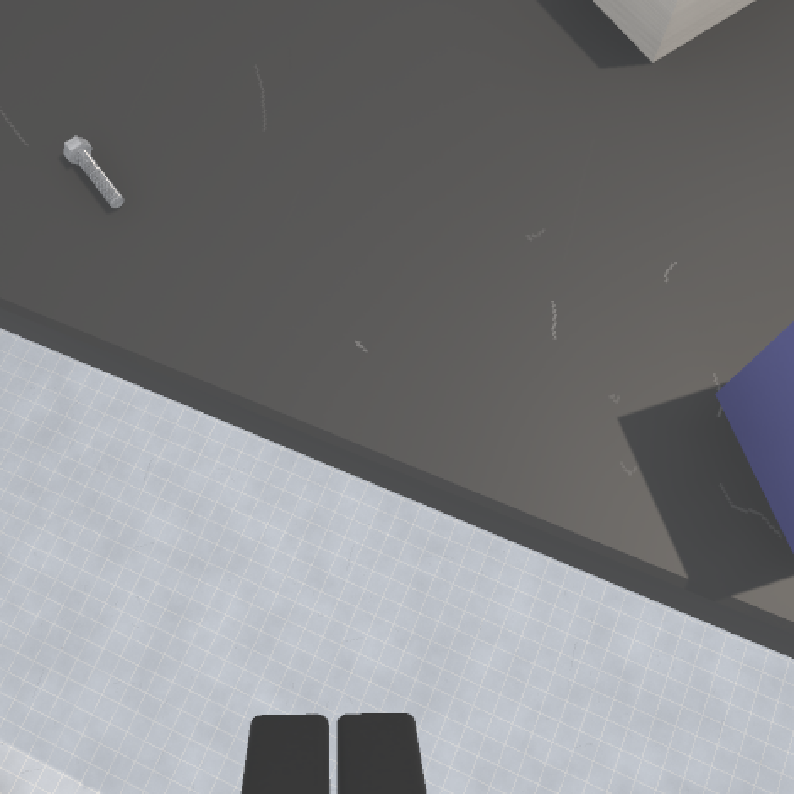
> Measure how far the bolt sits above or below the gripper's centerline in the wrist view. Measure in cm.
7.0cm up
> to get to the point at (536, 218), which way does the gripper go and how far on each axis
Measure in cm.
5.2cm to the right, 5.7cm up, 13.6cm forward
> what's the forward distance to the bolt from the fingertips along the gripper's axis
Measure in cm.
14.9cm
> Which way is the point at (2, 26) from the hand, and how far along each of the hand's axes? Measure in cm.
9.4cm to the left, 11.0cm up, 18.3cm forward
